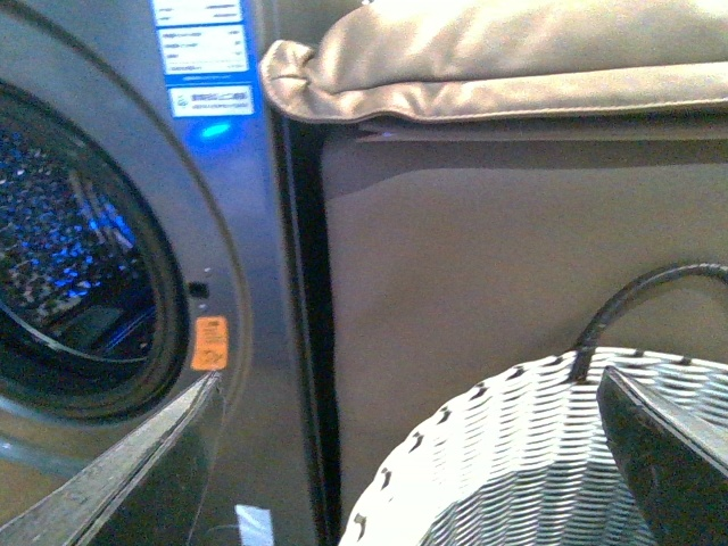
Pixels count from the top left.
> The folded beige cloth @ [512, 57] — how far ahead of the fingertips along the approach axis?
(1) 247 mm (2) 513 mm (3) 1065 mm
1
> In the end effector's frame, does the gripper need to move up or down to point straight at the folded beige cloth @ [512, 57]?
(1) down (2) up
2
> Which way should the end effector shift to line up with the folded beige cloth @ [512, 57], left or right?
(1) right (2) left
1
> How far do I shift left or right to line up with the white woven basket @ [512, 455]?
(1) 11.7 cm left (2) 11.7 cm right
2
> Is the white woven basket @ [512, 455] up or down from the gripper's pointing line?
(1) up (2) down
2
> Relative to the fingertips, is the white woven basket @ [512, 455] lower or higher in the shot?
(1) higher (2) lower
2
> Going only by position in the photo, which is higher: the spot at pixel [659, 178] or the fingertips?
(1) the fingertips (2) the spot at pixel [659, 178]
2
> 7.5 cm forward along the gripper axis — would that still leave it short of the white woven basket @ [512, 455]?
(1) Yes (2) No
1
